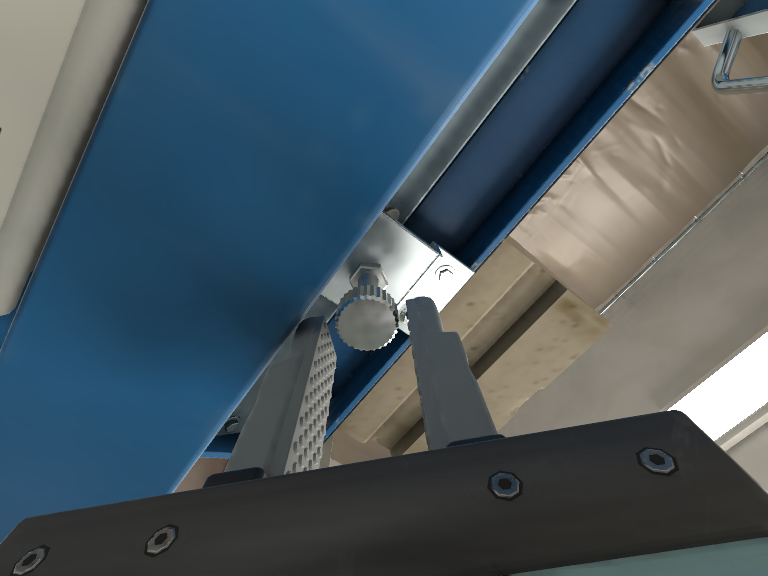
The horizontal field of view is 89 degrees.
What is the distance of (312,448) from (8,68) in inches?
4.80

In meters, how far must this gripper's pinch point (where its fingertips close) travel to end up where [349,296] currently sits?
0.02

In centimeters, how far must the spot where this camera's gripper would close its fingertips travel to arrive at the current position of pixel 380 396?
16.8

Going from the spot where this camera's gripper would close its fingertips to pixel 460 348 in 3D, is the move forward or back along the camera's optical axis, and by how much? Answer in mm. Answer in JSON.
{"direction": "back", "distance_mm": 42}

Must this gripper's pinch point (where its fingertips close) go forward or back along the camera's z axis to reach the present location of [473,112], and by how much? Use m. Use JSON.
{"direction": "forward", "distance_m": 0.029}

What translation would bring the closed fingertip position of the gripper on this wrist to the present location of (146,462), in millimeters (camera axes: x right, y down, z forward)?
(-89, 54, 4)

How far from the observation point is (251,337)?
13.4cm

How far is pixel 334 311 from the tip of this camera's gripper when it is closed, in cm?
7.8

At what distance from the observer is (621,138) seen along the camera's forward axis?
241.3cm

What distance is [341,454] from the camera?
11.302 ft

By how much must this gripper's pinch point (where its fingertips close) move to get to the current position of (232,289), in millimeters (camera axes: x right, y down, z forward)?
(-44, -16, -25)

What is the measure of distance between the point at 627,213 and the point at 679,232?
1.976ft

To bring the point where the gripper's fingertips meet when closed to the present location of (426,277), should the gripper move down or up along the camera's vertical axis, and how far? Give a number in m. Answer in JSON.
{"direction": "up", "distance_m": 0.022}

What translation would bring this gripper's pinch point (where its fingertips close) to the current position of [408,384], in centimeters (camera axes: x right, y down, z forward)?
(2.4, 5.8, 15.0)

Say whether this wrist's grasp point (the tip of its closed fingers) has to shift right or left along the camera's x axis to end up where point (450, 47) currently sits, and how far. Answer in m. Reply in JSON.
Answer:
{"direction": "right", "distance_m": 0.023}

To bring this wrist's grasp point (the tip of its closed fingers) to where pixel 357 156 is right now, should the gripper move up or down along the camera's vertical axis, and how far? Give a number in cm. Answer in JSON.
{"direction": "up", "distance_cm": 5.4}

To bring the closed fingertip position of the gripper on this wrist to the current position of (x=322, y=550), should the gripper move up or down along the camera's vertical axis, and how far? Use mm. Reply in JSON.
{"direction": "down", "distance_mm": 18}

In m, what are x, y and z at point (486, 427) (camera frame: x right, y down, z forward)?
(0.021, 0.029, 0.081)

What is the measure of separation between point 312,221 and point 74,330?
0.297ft

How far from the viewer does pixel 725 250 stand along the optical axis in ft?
8.20
